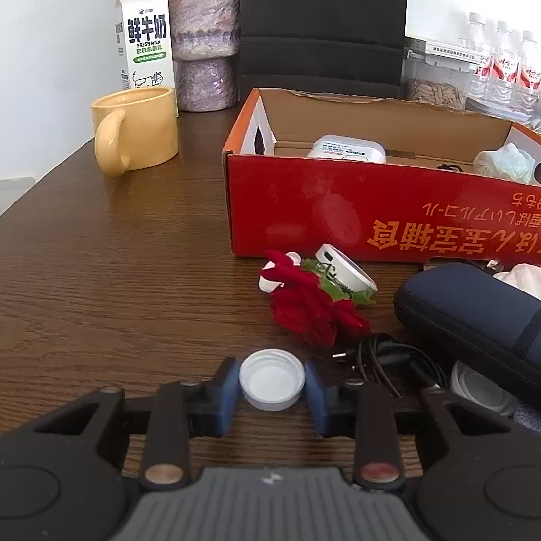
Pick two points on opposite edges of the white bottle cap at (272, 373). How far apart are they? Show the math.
Real size ≈ 2.7 cm
Edge pixels: (272, 349), (272, 411)
Size in the image = 411 - 349 = 62 px
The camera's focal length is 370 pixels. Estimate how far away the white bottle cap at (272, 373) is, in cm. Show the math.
Depth = focal length * real size / size in the image = 370 * 2.7 / 62 = 16.1 cm
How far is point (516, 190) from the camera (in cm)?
19.4
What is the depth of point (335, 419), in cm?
10.3
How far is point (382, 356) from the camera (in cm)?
16.2
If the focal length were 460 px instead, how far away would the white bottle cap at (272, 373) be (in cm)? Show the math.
Depth = focal length * real size / size in the image = 460 * 2.7 / 62 = 20.0 cm
